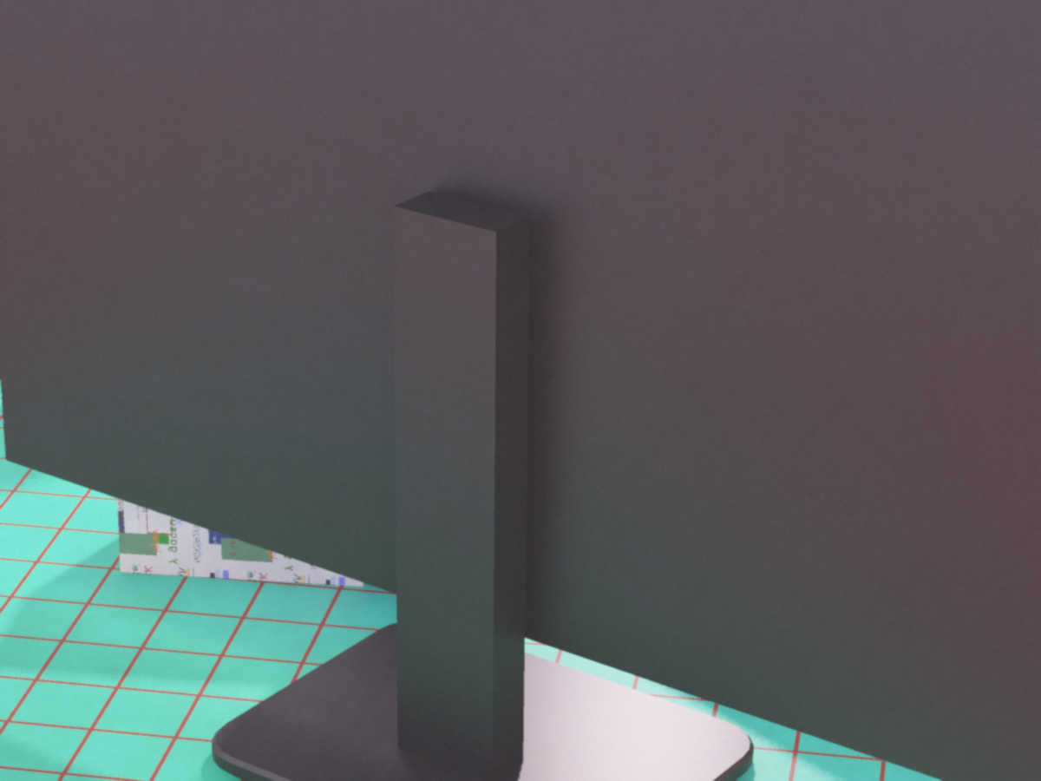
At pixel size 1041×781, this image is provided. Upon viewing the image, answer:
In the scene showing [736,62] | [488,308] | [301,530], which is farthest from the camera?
[301,530]

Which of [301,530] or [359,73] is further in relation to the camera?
[301,530]

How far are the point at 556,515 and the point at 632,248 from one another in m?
0.140

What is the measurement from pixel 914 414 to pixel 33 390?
0.511 metres

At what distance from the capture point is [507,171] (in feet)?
4.008

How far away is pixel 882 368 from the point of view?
114.1cm

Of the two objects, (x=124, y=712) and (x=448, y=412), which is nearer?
(x=448, y=412)

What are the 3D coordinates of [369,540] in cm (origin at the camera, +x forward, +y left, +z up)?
(134.1, 7.2, -7.1)

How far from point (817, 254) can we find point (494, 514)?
0.204m

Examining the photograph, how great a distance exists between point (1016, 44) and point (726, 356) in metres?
0.196

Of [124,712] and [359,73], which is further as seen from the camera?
[124,712]

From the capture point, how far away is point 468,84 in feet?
4.000

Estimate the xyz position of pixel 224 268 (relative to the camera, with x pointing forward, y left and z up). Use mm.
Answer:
(1340, 140, 58)

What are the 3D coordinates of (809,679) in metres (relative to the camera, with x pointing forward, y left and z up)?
(1.213, -0.124, -0.124)

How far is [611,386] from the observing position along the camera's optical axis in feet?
4.022

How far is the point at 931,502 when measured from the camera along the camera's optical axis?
1.148 metres

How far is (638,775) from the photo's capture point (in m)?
1.315

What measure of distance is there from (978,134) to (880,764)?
15.02 inches

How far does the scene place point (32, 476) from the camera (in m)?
1.636

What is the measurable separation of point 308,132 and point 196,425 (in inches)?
7.10

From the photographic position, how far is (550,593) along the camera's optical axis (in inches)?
50.57

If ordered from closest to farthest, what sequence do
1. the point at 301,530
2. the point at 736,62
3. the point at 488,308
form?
the point at 736,62
the point at 488,308
the point at 301,530

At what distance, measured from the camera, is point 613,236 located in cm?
119.9
